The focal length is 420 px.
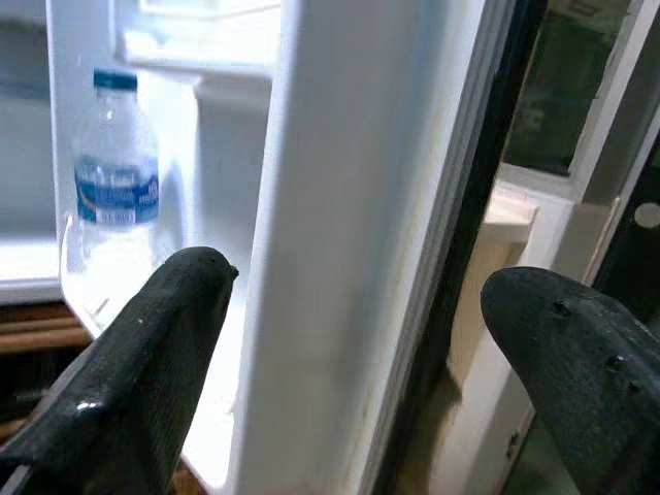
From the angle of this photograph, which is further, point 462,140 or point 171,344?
point 462,140

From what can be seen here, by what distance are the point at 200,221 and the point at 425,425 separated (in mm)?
232

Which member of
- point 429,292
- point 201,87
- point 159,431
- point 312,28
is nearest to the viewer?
point 159,431

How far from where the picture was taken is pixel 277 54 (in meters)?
0.164

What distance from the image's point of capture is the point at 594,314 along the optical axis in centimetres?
6.9

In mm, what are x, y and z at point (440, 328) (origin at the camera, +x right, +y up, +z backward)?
(61, -47, -233)

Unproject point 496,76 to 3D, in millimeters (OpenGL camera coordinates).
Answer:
(74, 75, -187)

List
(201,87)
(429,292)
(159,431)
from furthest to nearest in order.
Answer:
(201,87) > (429,292) > (159,431)

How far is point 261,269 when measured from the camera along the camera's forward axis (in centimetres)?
19.1

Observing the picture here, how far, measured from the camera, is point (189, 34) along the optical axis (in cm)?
28.6

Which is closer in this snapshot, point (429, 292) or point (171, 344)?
point (171, 344)

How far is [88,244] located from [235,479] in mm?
231

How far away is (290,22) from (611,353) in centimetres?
14.8

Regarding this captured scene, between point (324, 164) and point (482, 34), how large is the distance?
0.281 ft

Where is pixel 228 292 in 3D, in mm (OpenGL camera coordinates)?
(-24, -11, -99)

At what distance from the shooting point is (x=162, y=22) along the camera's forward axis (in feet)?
0.913

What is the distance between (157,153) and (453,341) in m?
0.274

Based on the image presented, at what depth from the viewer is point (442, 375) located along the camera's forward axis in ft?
0.819

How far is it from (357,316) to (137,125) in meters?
0.232

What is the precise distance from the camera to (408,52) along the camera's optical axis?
0.626 ft

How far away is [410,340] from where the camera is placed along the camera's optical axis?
229 millimetres

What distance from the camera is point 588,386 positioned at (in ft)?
0.223

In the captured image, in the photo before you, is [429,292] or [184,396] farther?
[429,292]
